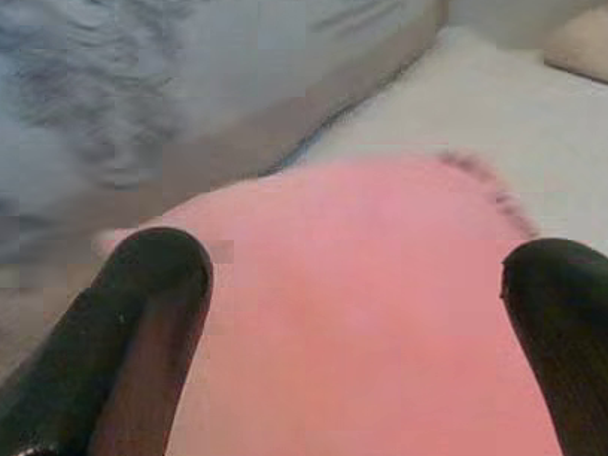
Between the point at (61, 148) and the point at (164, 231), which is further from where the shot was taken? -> The point at (61, 148)
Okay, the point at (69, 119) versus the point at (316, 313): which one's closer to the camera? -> The point at (316, 313)
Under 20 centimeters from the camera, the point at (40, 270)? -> Nope
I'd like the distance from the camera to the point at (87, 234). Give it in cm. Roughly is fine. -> 40 centimeters
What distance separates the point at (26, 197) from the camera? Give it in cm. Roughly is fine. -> 36 centimeters
